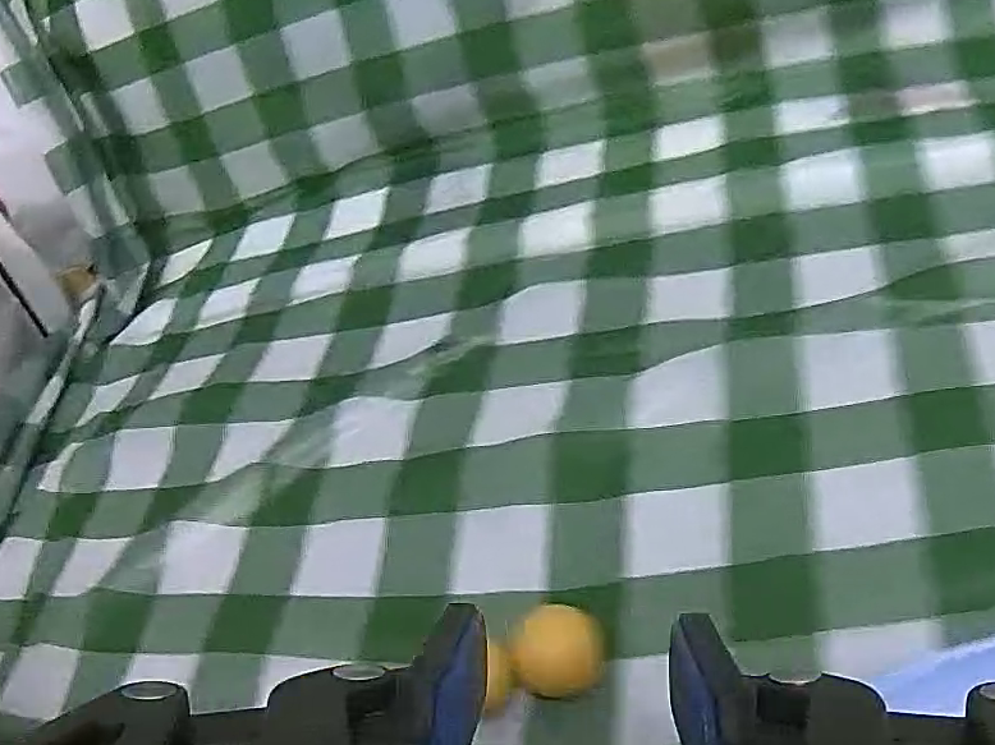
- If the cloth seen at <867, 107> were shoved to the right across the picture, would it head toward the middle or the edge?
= the edge
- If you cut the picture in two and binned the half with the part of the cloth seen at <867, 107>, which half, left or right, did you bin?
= right
